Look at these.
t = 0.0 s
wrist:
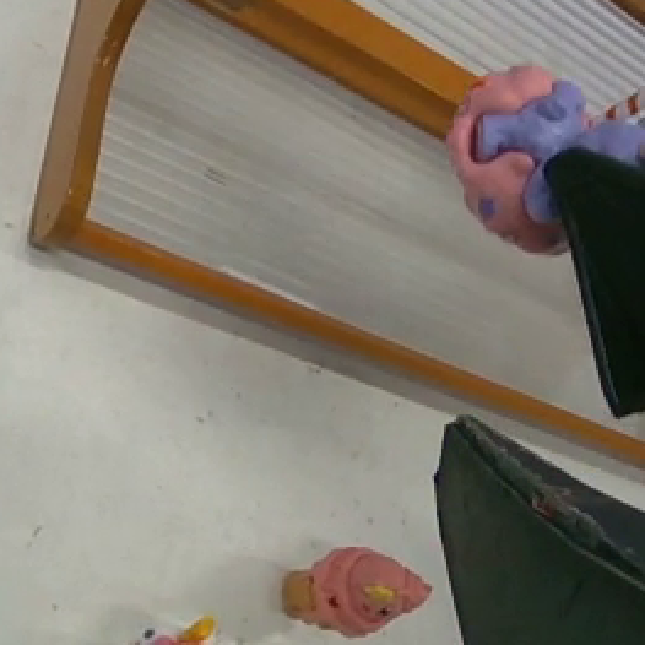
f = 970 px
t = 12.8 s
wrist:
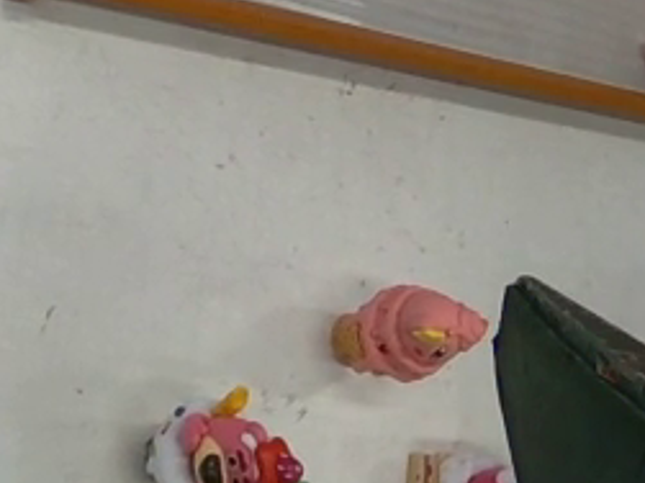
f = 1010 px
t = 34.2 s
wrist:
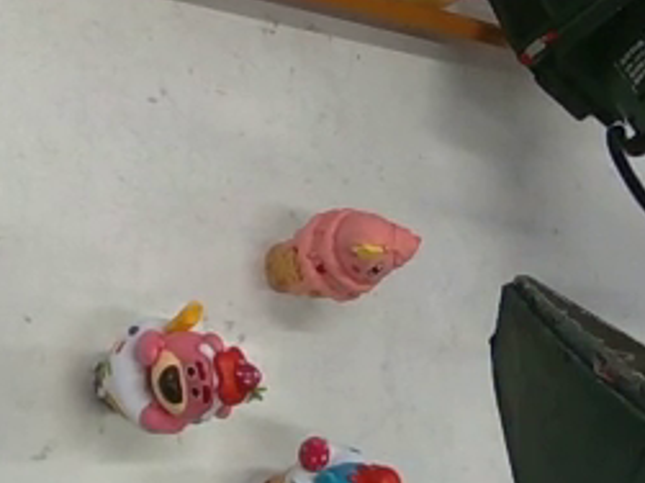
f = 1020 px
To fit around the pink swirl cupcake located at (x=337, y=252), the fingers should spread 4 cm.
